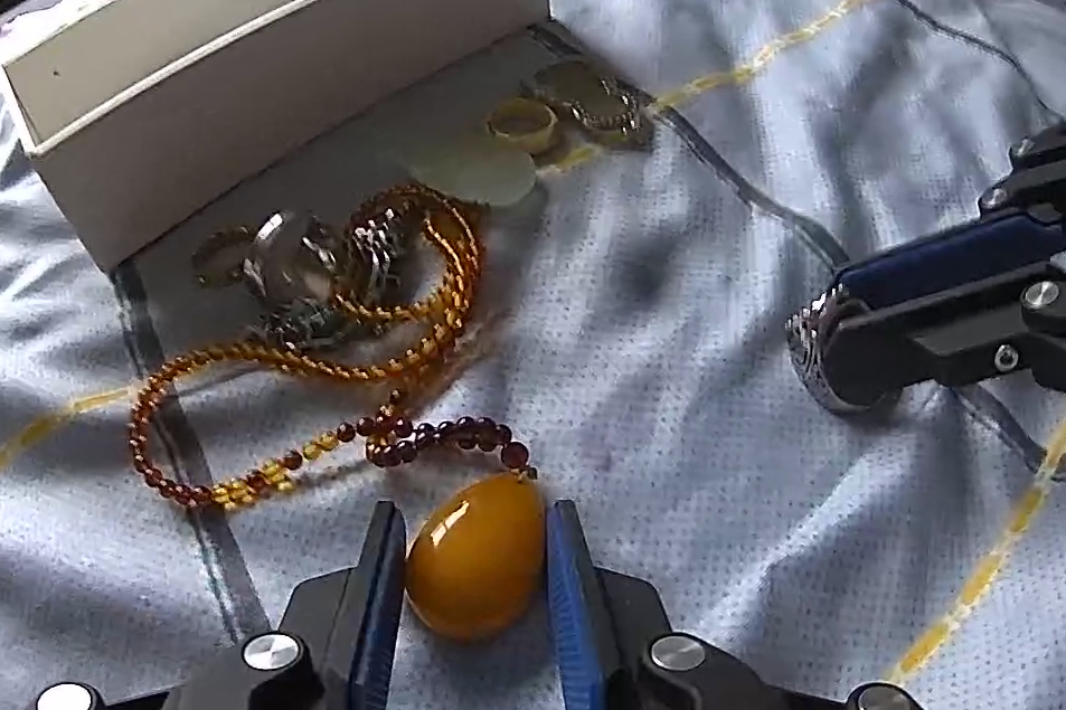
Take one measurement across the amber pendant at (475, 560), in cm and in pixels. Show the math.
Real size ≈ 2.8 cm
Edge pixels: (475, 482), (475, 640)
Size in pixels = 640 - 482 = 158 px
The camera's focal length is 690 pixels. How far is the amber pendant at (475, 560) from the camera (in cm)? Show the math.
Distance = focal length * real size / size in pixels = 690 * 2.8 / 158 = 12.2 cm
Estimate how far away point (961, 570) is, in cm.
10.9
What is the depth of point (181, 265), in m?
0.18
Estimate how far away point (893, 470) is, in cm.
12.4
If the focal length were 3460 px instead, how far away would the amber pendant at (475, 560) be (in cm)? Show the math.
Distance = focal length * real size / size in pixels = 3460 * 2.8 / 158 = 61.3 cm
